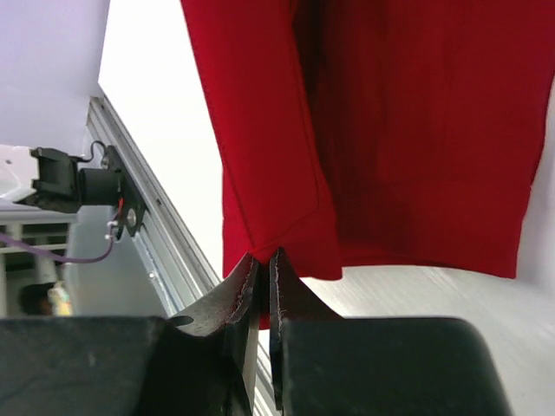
[request] camera to the point at (94, 30) distance pls
Measure in millimetres.
[reply] About 669 millimeters.
[request] How far is the point at (495, 343) to the point at (105, 209) in millimetres?
[reply] About 674 millimeters.
[request] Of the point at (175, 193) and the point at (105, 209), which sits deeper in the scene?
[reply] The point at (105, 209).
[request] Give the 3D distance separating the point at (470, 200) and the point at (94, 30). Measure in millimetres.
[reply] About 765 millimeters.
[request] I'm trying to tell which is farther from the camera, the point at (495, 343) or the point at (264, 224).
[reply] The point at (495, 343).
[request] What depth would a depth sensor at the camera report for the point at (482, 181) in millimetres?
[reply] About 176 millimeters.
